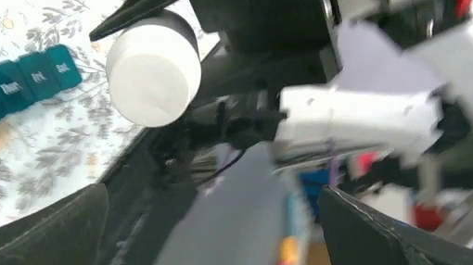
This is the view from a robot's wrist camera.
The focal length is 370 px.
State the lateral offset of the cap with respect to the gripper tips. -> left by 2.8 centimeters
how far left or right do the fingers have to go to be in line with the teal pill organiser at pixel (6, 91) -> left by 16.4 centimeters
Tell me whether the jaws would still fall short of the cap once pushed 10 centimeters along their axis. -> no
How far does the teal pill organiser lie from the point of view of this shot? -> ~28.1 centimeters
